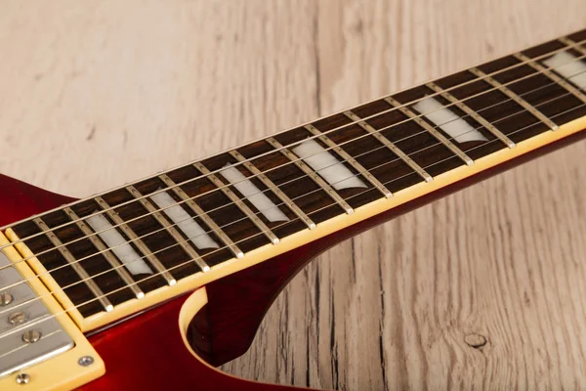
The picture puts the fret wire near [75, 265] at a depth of 20.9 inches.
